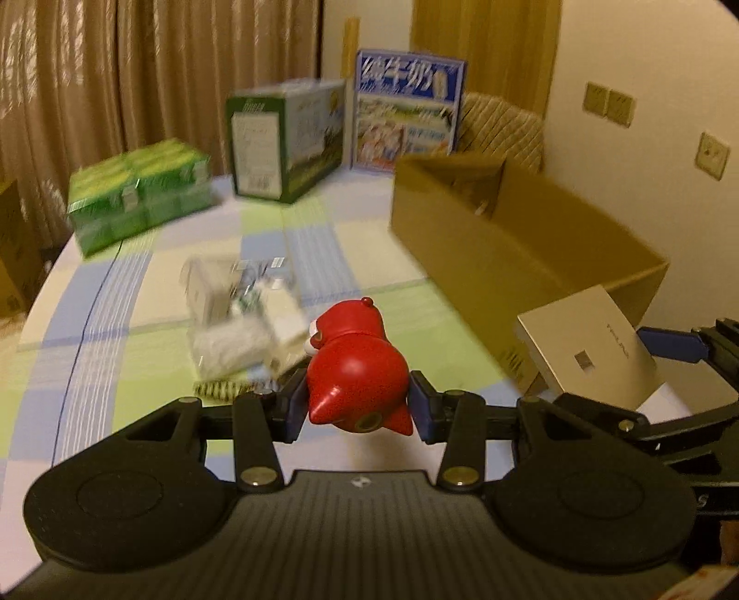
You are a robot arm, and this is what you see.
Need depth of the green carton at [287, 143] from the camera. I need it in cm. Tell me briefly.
Its depth is about 52.4 cm.
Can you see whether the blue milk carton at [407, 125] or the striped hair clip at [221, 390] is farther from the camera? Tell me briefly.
The blue milk carton is further.
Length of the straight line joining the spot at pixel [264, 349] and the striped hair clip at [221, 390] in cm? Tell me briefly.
5.8 cm or so.
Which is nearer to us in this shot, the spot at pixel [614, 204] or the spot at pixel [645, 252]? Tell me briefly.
It's the spot at pixel [645, 252].
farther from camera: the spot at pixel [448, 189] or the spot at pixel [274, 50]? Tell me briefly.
The spot at pixel [274, 50] is further away.
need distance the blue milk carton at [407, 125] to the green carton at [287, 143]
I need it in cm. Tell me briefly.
The distance is about 27.5 cm.
